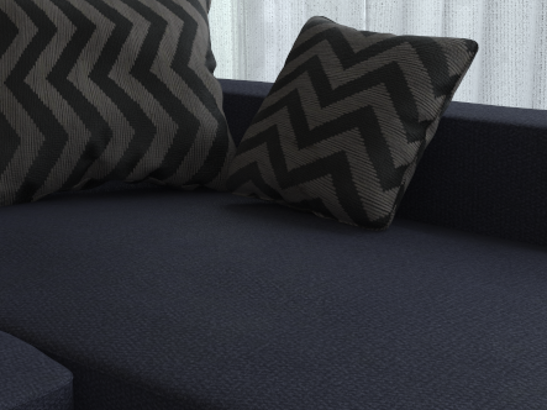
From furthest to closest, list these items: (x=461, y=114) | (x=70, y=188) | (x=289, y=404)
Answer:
1. (x=70, y=188)
2. (x=461, y=114)
3. (x=289, y=404)

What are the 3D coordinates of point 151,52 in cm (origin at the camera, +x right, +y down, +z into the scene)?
(-25, -31, 219)

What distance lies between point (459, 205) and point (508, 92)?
2.40ft

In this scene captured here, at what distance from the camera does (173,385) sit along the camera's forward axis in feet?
4.26

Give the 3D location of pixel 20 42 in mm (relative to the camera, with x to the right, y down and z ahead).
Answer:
(-503, -323, 2150)

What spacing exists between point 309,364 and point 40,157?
967 millimetres

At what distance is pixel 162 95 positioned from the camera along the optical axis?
217 cm

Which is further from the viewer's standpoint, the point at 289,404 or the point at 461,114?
the point at 461,114

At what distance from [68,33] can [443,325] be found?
43.8 inches

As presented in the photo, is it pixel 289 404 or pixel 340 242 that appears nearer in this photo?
pixel 289 404

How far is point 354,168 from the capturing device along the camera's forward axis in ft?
6.15

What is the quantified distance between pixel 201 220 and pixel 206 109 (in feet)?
1.19

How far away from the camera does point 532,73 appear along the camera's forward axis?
2.54 m

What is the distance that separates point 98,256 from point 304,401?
1.90 ft

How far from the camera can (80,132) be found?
6.91ft

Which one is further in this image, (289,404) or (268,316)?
(268,316)

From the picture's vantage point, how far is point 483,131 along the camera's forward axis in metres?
1.91

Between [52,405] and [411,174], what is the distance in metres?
0.82

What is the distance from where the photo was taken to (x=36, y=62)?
214cm

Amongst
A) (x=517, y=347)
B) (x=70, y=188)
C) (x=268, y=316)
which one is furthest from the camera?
(x=70, y=188)

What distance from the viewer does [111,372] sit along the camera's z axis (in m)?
1.36

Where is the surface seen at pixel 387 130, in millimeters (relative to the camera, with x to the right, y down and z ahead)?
(196, -129, 1881)

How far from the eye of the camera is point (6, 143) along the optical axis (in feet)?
6.83
